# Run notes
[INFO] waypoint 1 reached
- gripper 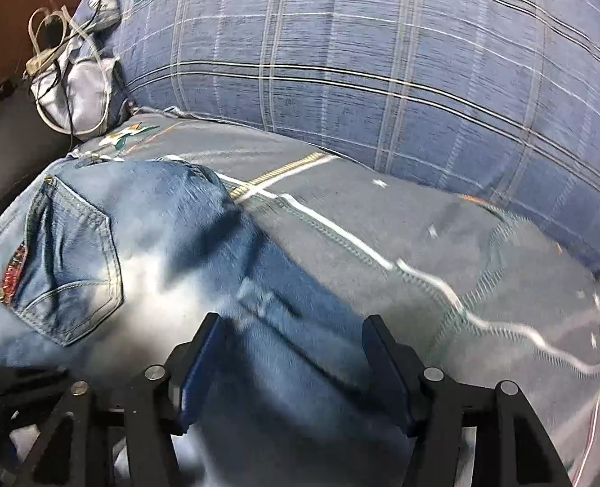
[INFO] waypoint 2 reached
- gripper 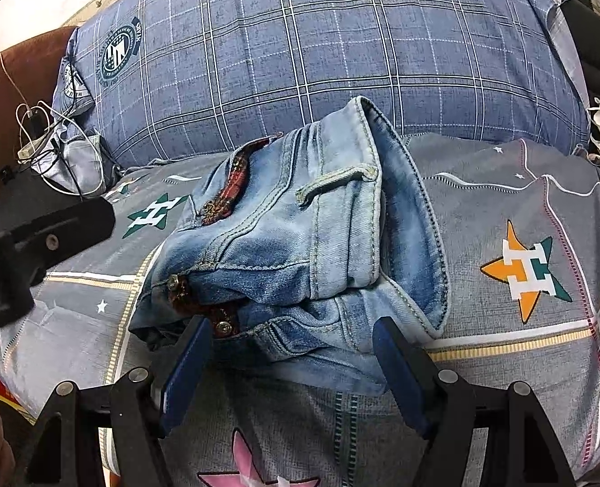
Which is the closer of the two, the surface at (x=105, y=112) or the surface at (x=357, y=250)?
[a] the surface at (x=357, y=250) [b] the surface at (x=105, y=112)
[a]
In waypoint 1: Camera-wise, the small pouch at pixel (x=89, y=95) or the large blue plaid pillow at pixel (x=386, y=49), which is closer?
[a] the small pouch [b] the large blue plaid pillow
[b]
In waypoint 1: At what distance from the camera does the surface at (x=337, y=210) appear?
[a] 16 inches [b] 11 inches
[b]
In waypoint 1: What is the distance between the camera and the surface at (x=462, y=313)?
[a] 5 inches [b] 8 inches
[b]
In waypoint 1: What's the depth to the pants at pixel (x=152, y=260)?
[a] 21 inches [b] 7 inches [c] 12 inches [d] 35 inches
[b]
